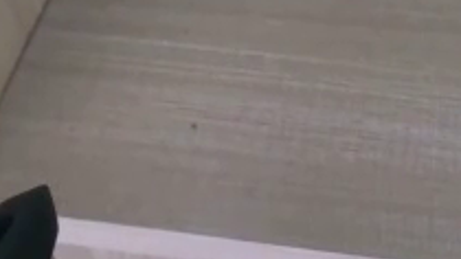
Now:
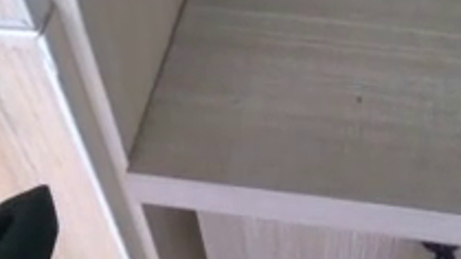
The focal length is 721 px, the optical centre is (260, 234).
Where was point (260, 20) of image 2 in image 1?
[108, 45]
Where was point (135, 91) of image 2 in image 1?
out of view
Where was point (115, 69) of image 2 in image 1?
out of view
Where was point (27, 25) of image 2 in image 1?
out of view
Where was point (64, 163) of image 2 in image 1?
out of view
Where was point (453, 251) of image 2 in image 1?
out of view
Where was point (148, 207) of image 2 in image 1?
out of view
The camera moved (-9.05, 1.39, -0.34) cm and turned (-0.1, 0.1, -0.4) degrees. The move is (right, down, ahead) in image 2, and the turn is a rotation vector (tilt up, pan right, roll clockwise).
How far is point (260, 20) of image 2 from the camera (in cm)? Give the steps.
Same point in image 1: (108, 45)
Lens distortion: small
With the camera's turn undone = (108, 45) rotated by (0.1, -0.1, 0.4) degrees = (108, 43)
Disparity in x = 108 - 260 = -152 px
Pixels from centre = 108 - 260 = -152 px
Depth = (focal length * move right - pixels from centre * move ahead) / disparity = (721 * (-9.05) - (-152) * (-0.34)) / (-152) = (-6525.05 - 51.68) / (-152) = -6576.73 / (-152) = 43.3 cm
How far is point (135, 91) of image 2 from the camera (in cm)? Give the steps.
Same point in image 1: out of view, so can't triangulate
Estimated depth ~ 37.4 cm
